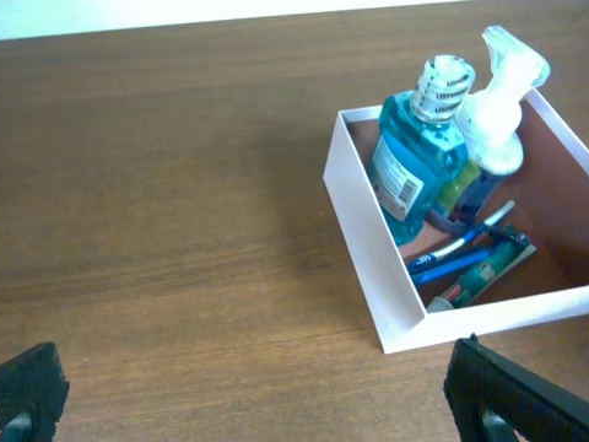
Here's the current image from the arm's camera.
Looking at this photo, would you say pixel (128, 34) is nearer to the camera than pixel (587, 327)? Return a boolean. false
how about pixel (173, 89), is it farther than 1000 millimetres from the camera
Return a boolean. false
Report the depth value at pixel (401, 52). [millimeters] 566 millimetres
